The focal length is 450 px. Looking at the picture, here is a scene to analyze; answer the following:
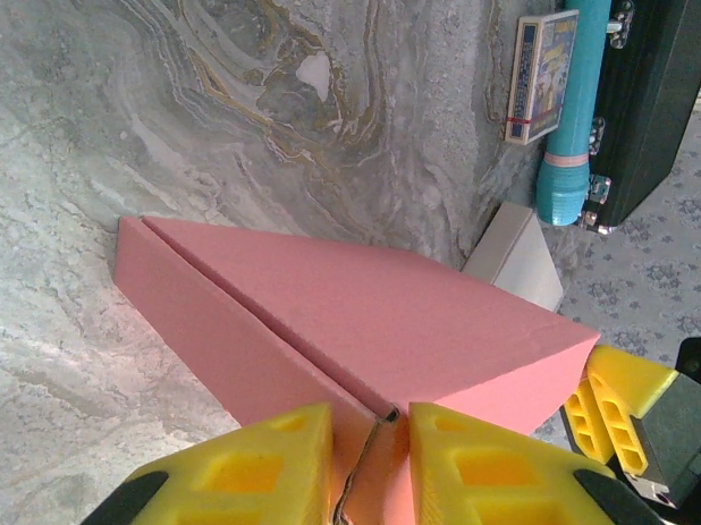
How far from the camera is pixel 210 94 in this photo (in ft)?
0.564

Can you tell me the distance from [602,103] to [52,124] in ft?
1.396

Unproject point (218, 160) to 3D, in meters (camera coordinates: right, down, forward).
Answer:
(-0.055, -0.042, 0.185)

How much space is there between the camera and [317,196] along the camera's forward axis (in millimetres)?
232

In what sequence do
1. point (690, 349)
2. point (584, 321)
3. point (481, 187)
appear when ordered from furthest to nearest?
1. point (584, 321)
2. point (481, 187)
3. point (690, 349)

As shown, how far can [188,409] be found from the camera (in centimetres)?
22.3

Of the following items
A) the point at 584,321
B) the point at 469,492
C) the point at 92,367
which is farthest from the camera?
the point at 584,321

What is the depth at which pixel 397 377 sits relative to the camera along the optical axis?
0.104m

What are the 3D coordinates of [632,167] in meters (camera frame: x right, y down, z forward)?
(0.266, -0.090, 0.409)

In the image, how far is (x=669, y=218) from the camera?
66.8 cm

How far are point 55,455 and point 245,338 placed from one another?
127 millimetres

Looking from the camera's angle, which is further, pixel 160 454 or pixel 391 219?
pixel 391 219

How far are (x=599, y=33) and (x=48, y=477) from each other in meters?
0.437

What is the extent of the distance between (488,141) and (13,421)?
1.057ft

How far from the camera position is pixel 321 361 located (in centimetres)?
10.4

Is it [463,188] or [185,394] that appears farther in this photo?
[463,188]

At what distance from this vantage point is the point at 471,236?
371mm

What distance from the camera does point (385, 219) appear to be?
27.9 centimetres

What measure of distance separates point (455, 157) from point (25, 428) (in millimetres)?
278

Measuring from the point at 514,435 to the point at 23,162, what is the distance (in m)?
0.156

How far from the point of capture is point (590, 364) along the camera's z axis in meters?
0.232

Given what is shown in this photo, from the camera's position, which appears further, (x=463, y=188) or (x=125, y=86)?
(x=463, y=188)

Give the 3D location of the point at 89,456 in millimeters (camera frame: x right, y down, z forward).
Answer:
(-112, 83, 193)
